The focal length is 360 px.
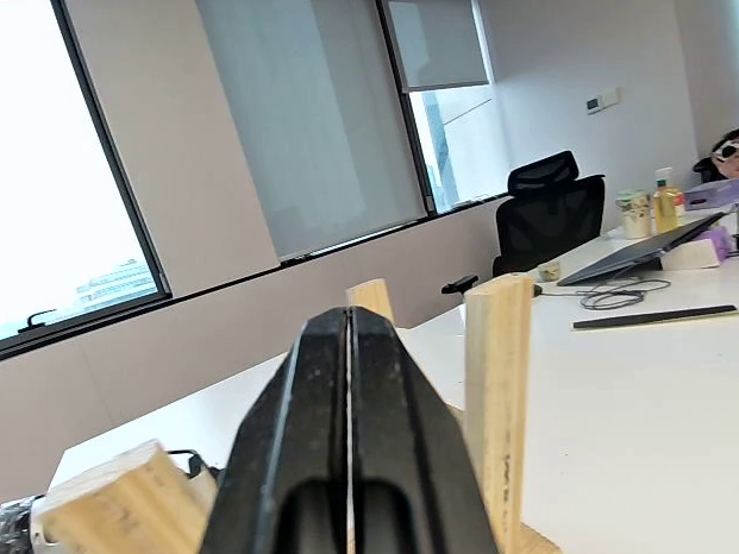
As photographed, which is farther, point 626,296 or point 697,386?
point 626,296

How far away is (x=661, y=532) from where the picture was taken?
25.8cm

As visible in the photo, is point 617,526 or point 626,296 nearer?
point 617,526

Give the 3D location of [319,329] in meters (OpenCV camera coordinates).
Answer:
(-0.011, 0.011, 0.077)

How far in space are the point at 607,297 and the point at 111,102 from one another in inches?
63.25

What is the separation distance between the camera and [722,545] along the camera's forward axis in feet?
0.769

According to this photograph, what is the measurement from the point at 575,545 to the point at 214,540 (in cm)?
32.7

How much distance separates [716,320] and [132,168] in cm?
161.2

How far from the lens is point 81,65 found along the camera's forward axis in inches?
49.26

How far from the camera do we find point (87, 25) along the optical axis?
48.85 inches

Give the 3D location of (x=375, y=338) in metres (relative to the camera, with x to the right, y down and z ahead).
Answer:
(0.001, 0.013, 0.073)

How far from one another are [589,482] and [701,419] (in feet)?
0.466

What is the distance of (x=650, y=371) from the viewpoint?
0.453 meters

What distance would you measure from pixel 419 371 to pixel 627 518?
0.329m

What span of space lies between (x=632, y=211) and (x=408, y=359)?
1247mm

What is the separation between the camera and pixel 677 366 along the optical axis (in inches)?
17.65

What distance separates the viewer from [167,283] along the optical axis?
1.351 meters

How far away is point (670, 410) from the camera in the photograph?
0.378 metres

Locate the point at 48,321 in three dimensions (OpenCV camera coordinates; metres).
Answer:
(-1.108, 0.154, 1.214)

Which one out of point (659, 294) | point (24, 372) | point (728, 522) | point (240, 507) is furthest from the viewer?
point (24, 372)

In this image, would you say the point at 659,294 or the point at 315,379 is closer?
the point at 315,379

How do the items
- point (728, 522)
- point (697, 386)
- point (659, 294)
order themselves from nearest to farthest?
point (728, 522) < point (697, 386) < point (659, 294)

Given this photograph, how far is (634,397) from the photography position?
412 millimetres
